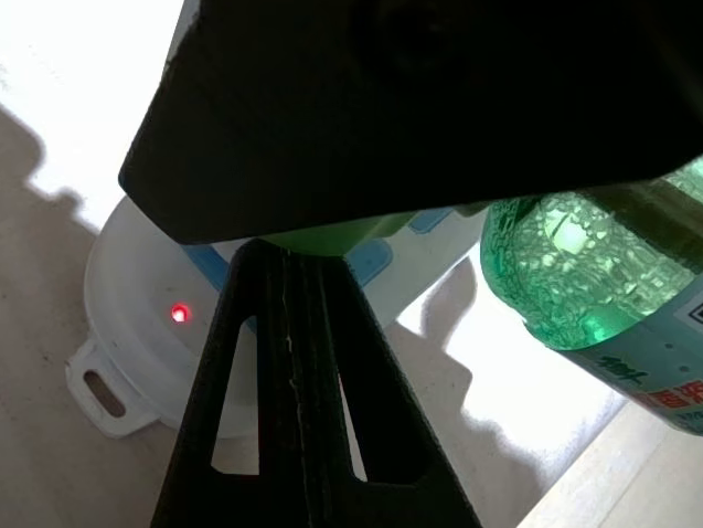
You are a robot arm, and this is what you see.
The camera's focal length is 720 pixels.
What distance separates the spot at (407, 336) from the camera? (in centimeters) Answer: 18.1 centimeters
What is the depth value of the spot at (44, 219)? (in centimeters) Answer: 15.0 centimeters
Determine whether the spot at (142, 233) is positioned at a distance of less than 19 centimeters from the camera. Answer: Yes
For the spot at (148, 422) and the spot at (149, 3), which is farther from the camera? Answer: The spot at (149, 3)
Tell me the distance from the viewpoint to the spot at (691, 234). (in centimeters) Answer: 11.4 centimeters
